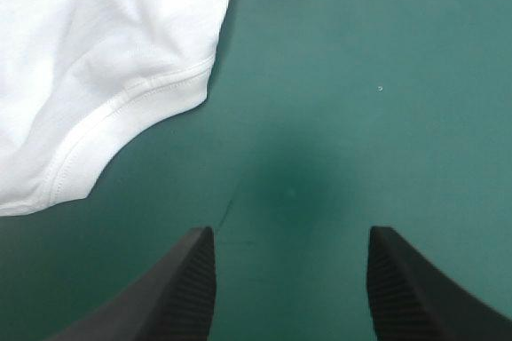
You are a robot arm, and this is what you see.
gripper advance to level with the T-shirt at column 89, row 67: 14 centimetres
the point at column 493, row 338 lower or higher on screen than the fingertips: Lower
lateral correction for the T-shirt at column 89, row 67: Left
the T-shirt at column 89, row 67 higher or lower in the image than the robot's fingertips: Higher
